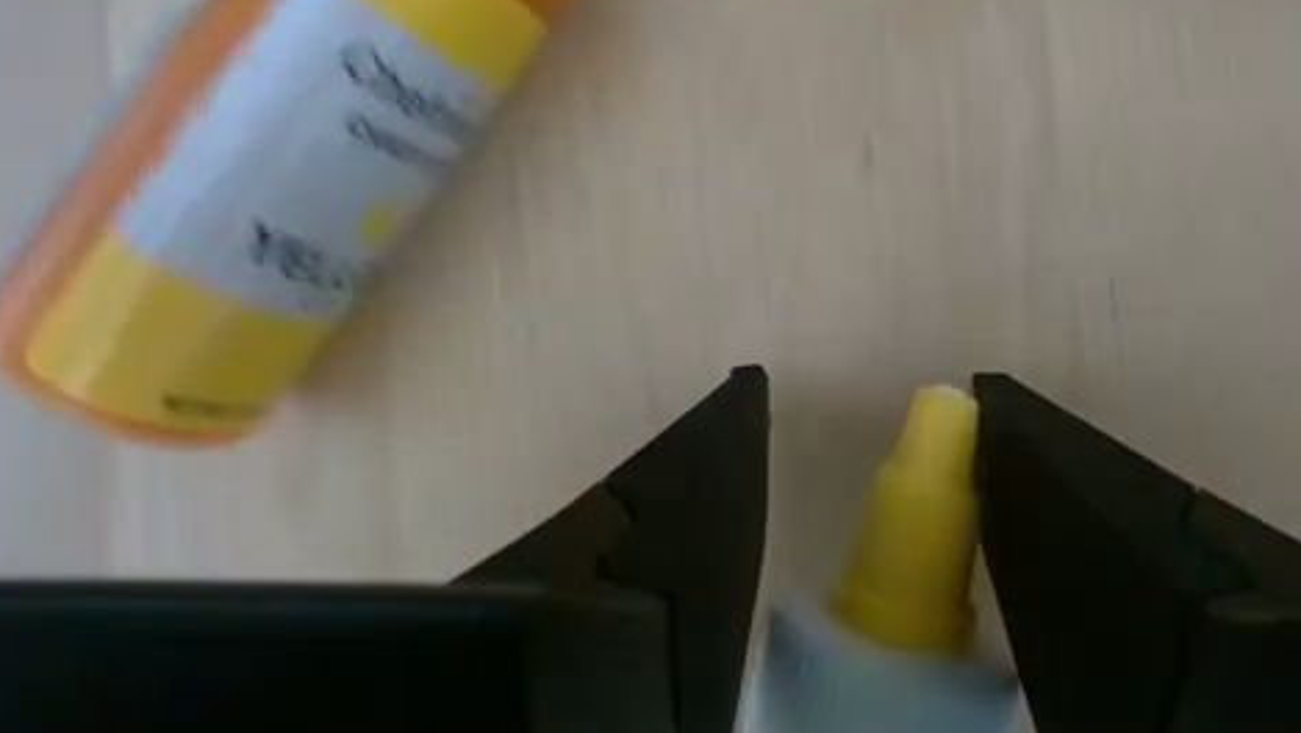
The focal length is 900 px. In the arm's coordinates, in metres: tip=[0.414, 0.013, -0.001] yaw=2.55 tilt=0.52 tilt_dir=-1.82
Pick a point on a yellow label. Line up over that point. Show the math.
Yellow label: at (303, 134)
Going straight down, the gripper lands at: (869, 409)
Error right in the image ~ -0.058 m
Error up in the image ~ 0.030 m
Image right, in the arm's axes = (cos(yaw), sin(yaw)) = (cos(2.55), sin(2.55)) = (-0.830, 0.558)
Image up, in the arm's axes = (-sin(yaw), cos(yaw)) = (-0.558, -0.830)
Move = error right * image right + error up * image up = -0.058 * (-0.830, 0.558) + 0.030 * (-0.558, -0.830) = (0.031, -0.057) m
New position = tip + move = (0.414, 0.013) + (0.031, -0.057) = (0.445, -0.044) m
Length of the move = sqrt(0.031**2 + (-0.057)**2) = 0.065 m
Lined up to begin with (within 0.02 m)? 0.065 >= 0.02, so no
